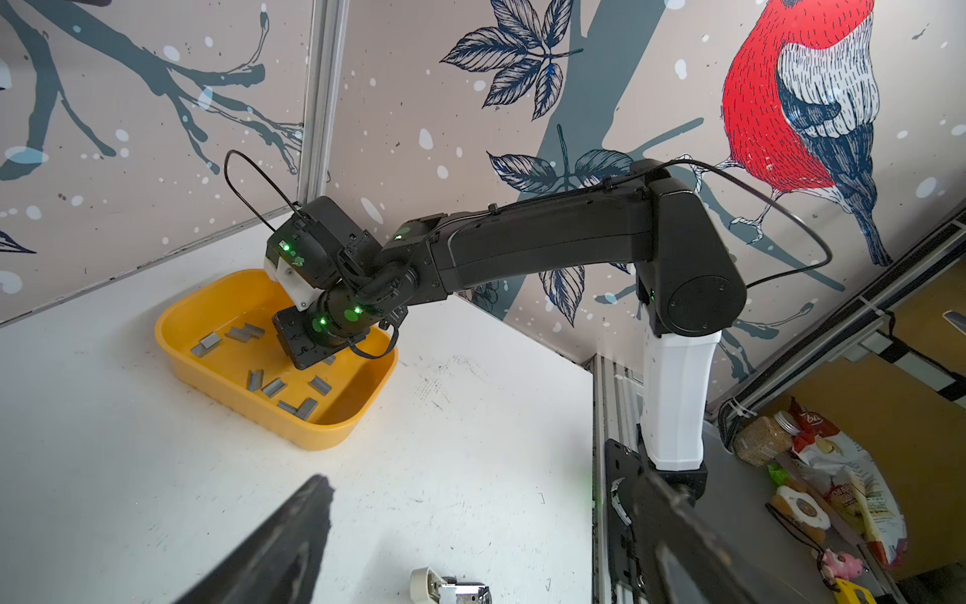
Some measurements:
The staples at [272, 386], left or right of the fingertips, and how much in inches? Round it. Tell me briefly.
Just about 10 inches to the left.
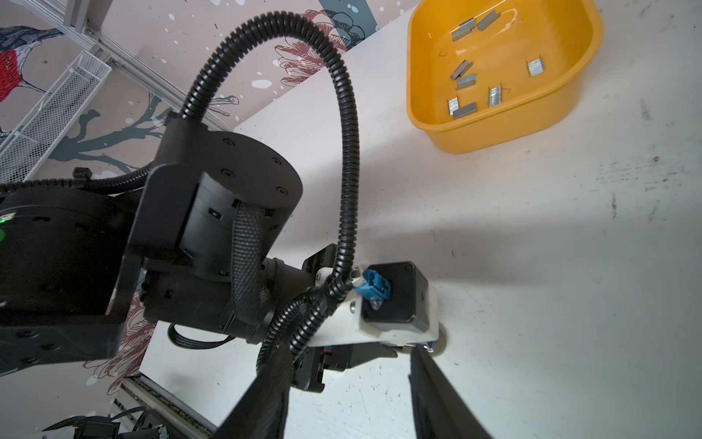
The yellow tray at [505, 125], left or right of the fingertips, and how much in inches? Round it. Tell me briefly.
Just about 6 inches to the right.
